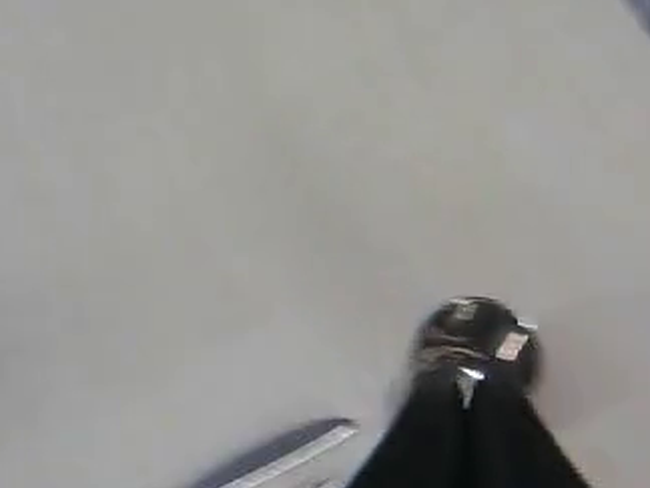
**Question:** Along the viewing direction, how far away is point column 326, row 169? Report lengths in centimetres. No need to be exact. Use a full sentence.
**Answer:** From the viewpoint of this photo, point column 326, row 169 is 62 centimetres away.

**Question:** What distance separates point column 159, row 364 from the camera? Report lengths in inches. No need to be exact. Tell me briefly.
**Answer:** The depth of point column 159, row 364 is 22 inches.

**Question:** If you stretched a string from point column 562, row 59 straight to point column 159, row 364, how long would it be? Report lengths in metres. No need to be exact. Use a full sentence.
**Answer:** As the crow flies, point column 562, row 59 to point column 159, row 364 is 0.34 metres.

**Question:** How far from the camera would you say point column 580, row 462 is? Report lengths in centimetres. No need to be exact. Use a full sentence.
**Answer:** The distance between the lens and point column 580, row 462 is 55 centimetres.

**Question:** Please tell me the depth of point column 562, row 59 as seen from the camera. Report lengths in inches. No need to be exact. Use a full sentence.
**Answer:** The range from the camera to point column 562, row 59 is 27 inches.

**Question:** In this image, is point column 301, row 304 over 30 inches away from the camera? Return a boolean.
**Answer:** False

